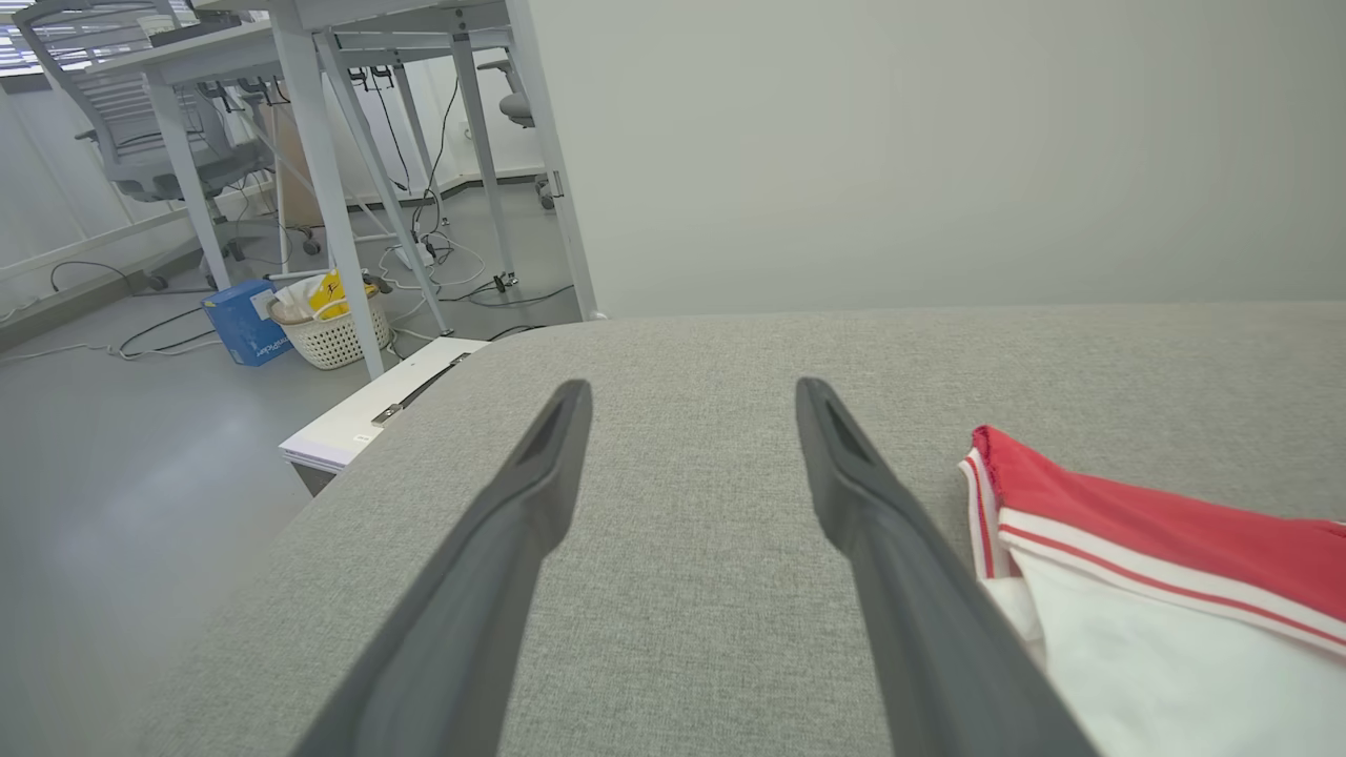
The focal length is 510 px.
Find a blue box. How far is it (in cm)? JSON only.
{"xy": [255, 340], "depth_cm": 143.4}
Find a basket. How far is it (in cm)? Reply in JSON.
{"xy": [324, 340], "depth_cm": 134.1}
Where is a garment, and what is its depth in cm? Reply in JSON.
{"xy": [1165, 592], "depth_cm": 19.1}
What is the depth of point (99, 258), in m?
2.26
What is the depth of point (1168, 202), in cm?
52.6
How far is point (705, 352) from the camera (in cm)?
40.8
